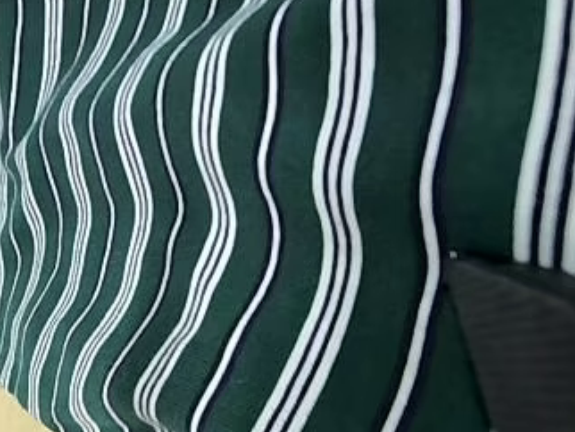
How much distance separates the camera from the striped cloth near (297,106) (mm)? 123 mm
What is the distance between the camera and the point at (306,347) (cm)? 10.4 cm
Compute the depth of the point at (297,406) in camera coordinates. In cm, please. 10.4 cm
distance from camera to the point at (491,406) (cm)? 7.7 cm
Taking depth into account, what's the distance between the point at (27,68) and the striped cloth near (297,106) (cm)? 15.7 cm
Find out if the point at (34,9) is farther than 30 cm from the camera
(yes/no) no
